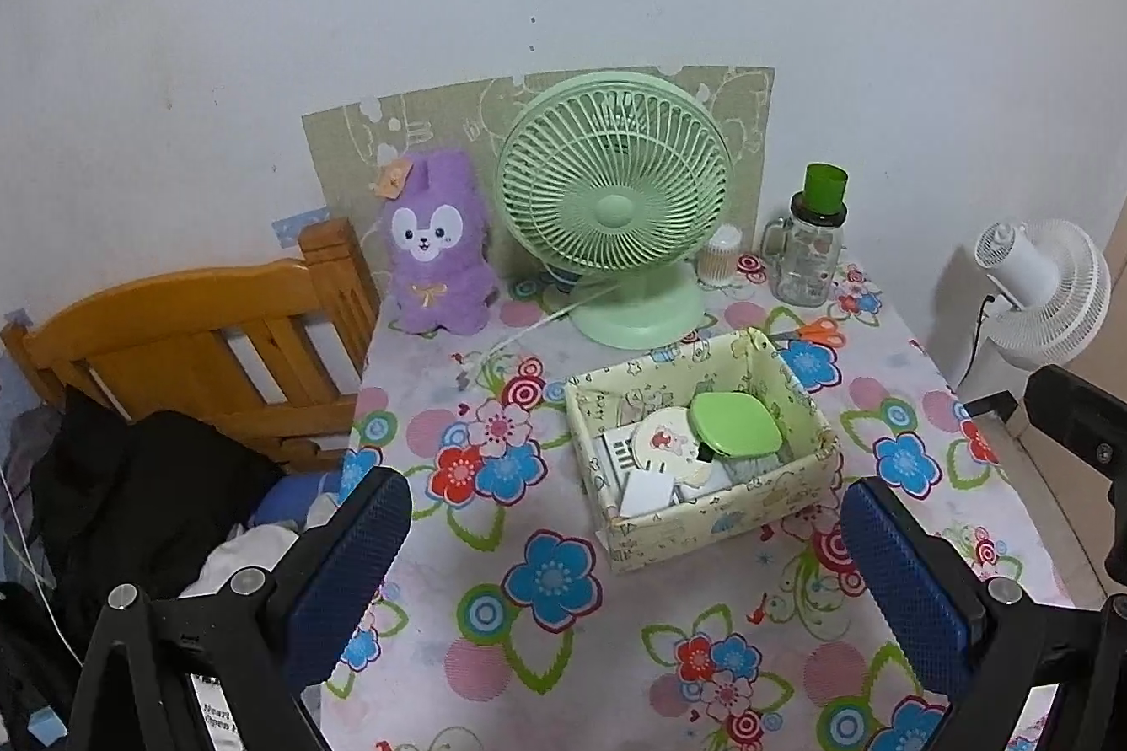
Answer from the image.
[request] Which direction, right or left, gets the mint-green desk fan over to the green lid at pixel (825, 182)?
a) right
b) left
[reply] a)
[request] Toward the green lid: must the purple plush rabbit shift left or right in the frame?
a) left
b) right
[reply] b)
[request] Quick check: is the mint-green desk fan less than 40 cm wide?
a) Yes
b) No
[reply] a)
